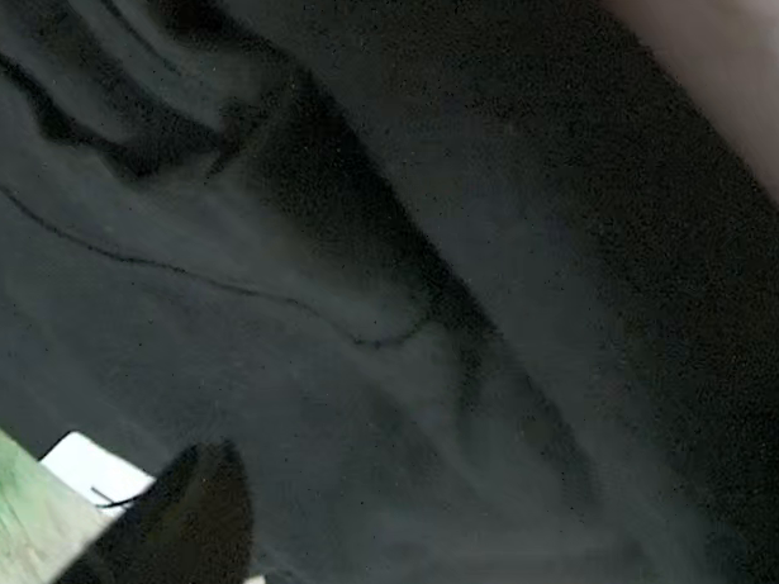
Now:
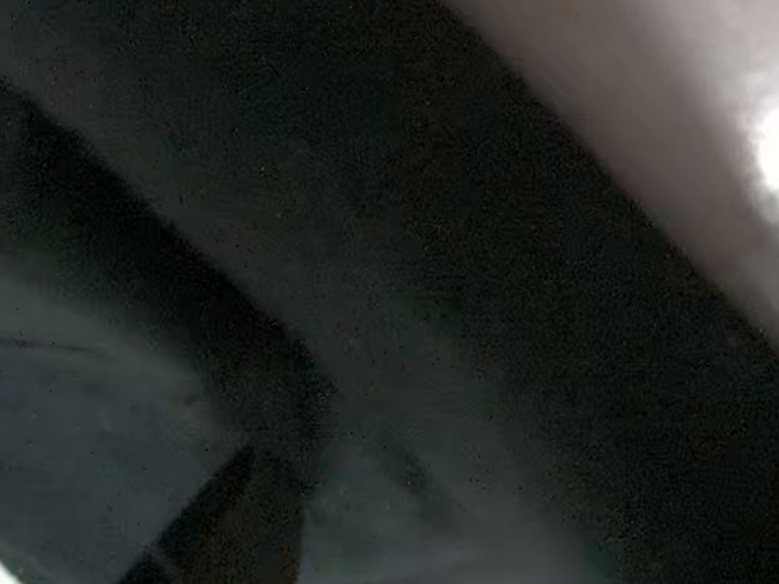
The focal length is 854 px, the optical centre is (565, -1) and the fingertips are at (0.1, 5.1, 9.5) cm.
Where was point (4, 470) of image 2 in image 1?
[209, 409]
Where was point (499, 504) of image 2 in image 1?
[633, 485]
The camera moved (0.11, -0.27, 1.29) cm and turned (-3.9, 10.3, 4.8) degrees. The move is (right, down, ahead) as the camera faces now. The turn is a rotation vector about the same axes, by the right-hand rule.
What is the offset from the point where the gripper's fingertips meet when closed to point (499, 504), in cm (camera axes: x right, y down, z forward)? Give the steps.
Match in image 1: (633, 485)
Lens distortion: small
Without the rotation = (633, 485) rotated by (3.9, -10.3, -4.8) degrees = (516, 409)
Shift in y = 409 - 504 = -95 px
Pixels from centre = 409 - (-1) = 410 px
Depth = (focal length * move down - pixels from centre * move ahead) / shift = (854 * (-0.27) - 410 * 1.29) / (-95) = (-230.58 - 528.9) / (-95) = -759.48 / (-95) = 8.0 cm
Right of the camera ≈ -0.6 cm
Down from the camera ≈ 4.4 cm
From the fingertips = (right, down, depth) - fingertips = (-0.6, 4.4, 8.0) - (0.1, 5.1, 9.5) = (-0.7, -0.7, -1.5) cm
Between the fingers? maybe
